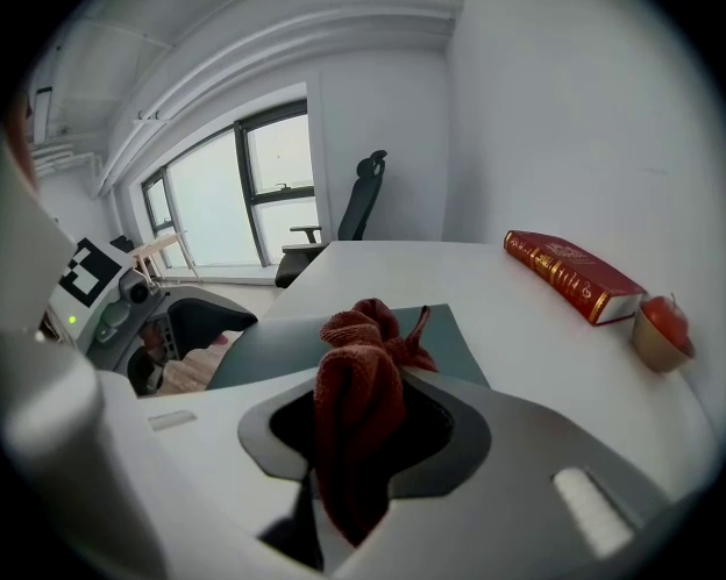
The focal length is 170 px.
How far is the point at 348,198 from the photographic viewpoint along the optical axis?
134.4cm

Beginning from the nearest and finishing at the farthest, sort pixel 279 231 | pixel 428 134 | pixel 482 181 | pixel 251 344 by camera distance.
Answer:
pixel 251 344 < pixel 482 181 < pixel 428 134 < pixel 279 231

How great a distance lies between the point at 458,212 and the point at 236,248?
8.469ft

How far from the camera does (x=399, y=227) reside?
1424 mm

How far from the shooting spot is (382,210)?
4.504ft

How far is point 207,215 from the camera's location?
1861 millimetres

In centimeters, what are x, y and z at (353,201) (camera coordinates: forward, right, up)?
(117.7, -7.3, 63.5)

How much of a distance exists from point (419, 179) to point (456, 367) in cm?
146.1

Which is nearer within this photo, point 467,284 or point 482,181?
point 467,284

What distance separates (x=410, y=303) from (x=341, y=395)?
0.542 ft

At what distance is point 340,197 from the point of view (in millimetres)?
1349

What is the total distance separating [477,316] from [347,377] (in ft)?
0.594

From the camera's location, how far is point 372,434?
0.224 ft

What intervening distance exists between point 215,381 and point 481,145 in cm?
117.7

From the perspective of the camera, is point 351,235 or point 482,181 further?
point 351,235

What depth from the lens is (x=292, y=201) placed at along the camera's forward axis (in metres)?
1.699

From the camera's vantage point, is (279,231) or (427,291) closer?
(427,291)

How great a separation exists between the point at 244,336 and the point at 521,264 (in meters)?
0.478

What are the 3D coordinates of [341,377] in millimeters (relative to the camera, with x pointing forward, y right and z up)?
(69, -9, -36)

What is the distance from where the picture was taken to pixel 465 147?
769 millimetres

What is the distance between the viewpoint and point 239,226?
1.893 meters

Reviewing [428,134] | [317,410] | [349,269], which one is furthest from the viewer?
[428,134]

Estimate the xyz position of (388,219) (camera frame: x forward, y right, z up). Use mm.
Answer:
(1402, 210, 597)
